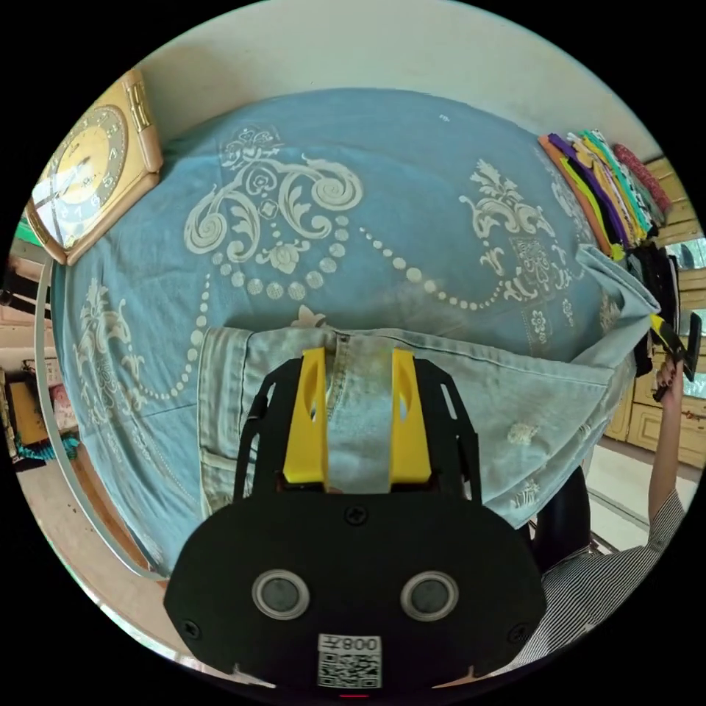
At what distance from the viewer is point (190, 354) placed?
187 millimetres

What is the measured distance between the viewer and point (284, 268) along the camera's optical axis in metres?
0.195

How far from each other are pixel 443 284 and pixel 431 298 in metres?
0.023

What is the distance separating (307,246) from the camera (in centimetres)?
19.7

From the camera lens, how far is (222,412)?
17.1 centimetres

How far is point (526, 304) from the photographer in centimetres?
22.5

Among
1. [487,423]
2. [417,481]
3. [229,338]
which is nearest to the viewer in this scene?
[417,481]

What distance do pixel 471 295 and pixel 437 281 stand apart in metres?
0.048

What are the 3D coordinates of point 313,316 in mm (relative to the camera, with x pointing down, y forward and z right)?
(-41, 200, -42)

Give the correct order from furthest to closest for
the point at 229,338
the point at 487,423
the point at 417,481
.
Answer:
the point at 487,423
the point at 229,338
the point at 417,481

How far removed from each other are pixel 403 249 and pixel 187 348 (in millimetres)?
266

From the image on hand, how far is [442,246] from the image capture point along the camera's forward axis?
0.211m

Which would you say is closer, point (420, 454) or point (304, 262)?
point (420, 454)

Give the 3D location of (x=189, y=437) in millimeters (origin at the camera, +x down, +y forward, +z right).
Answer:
(95, 188, -200)

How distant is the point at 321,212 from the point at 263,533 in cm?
26.2

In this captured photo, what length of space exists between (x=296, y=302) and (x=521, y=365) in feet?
0.950

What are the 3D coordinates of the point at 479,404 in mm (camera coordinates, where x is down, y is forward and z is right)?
(55, 216, 146)

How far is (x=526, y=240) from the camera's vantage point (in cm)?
22.5

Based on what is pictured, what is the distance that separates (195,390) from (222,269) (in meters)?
0.138

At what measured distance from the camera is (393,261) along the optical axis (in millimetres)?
206

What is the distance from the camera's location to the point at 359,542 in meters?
0.041

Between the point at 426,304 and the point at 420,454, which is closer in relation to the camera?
the point at 420,454

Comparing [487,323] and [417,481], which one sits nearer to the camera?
[417,481]
